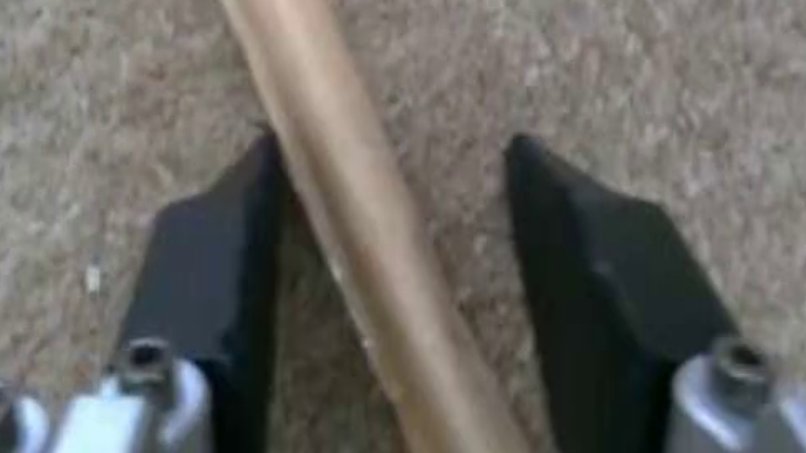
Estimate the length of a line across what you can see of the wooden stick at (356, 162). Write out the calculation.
True span ≈ 1.6 cm
Opposite edges: (297, 190), (391, 146)
Apparent span = √((391 - 297)² + (190 - 146)²) = 104 px
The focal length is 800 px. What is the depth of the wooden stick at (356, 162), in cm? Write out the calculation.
Distance from the camera = focal length · true span / apparent span = 800 · 1.6 / 104 = 12.3 cm
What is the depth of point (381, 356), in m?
0.114
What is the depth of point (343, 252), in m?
0.116
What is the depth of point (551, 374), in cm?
10.3
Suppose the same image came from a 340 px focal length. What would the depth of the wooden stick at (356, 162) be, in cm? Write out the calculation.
Distance from the camera = focal length · true span / apparent span = 340 · 1.6 / 104 = 5.2 cm
